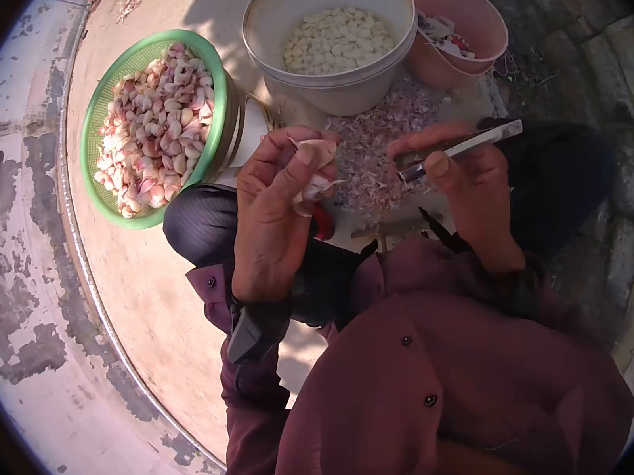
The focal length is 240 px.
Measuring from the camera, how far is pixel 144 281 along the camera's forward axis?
3.309ft

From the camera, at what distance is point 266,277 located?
20.6 cm

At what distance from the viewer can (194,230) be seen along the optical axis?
0.268 m

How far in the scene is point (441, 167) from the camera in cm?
14.1

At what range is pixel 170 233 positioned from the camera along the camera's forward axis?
0.903 feet

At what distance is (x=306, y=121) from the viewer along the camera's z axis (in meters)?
0.663

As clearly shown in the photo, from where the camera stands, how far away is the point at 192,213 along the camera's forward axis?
270 mm

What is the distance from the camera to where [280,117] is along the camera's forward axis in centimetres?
66.3

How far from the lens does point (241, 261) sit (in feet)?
0.653

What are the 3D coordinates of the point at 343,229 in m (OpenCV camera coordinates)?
(0.079, -0.025, 0.716)

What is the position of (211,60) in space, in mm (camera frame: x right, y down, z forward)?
(-173, -277, 284)

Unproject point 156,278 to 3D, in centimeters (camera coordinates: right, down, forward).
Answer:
(-77.5, 20.5, 98.1)

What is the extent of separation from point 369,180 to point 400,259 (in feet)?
1.142

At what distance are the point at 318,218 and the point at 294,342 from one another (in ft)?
1.669
